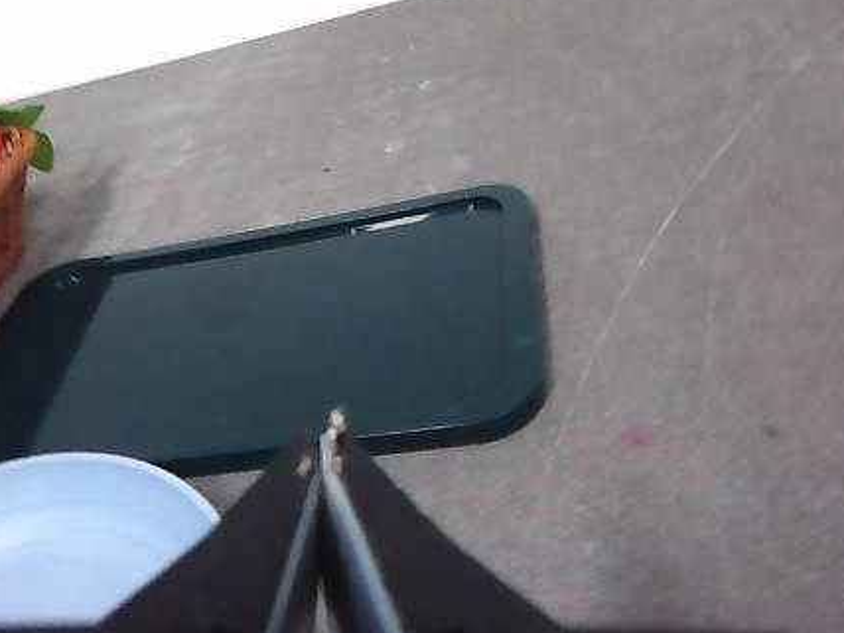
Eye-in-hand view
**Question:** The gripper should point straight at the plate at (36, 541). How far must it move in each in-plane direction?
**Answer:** 10.2 cm left; 13.1 cm down

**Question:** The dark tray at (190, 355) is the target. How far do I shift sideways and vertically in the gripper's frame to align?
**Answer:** 5.7 cm left; 9.8 cm down

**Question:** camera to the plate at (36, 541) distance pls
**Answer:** ~32.2 cm

